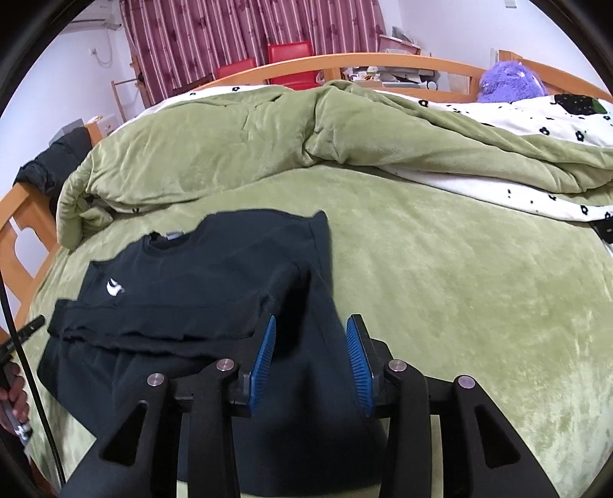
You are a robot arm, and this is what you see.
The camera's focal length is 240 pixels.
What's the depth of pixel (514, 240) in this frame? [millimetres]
roughly 254 millimetres

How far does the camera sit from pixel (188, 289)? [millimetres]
roughly 280 millimetres

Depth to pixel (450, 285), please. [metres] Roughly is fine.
roughly 0.23 metres

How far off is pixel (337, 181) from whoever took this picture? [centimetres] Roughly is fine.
roughly 42 centimetres

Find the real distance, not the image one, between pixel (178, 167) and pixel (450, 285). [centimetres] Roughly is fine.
roughly 59 centimetres

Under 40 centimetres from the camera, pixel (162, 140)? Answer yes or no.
no

